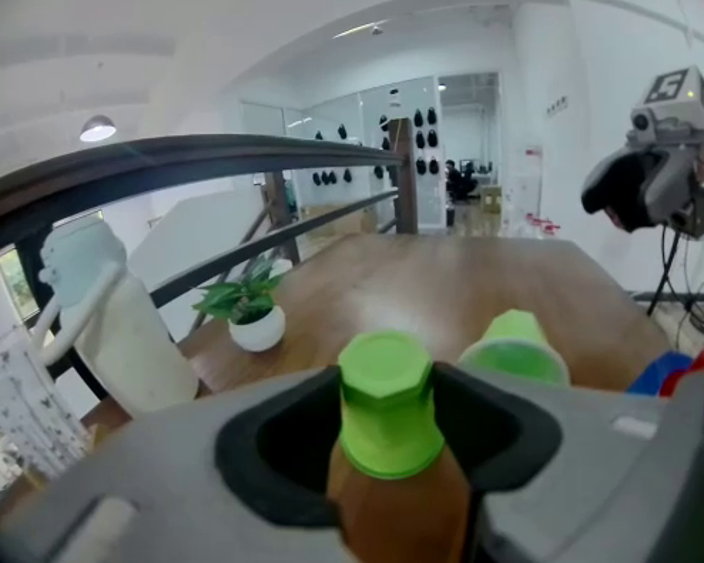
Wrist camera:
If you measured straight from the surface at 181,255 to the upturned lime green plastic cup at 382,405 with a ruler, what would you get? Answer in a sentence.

As the crow flies, the surface at 181,255 to the upturned lime green plastic cup at 382,405 is 1.912 m.

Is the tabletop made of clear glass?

No, the tabletop has a brown wooden surface.

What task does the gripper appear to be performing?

The gripper appears to be picking up or placing a green cup at a wooden table.

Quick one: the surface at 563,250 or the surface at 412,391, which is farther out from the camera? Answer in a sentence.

Comparing how far the surface at 412,391 and the surface at 563,250 are from the camera, the farther is the surface at 563,250.

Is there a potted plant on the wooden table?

Yes, a leafy green plant in a white pot stands on the table.

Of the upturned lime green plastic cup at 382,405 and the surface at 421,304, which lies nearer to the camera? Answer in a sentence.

Of the upturned lime green plastic cup at 382,405 and the surface at 421,304, the camera is closer to the upturned lime green plastic cup at 382,405.

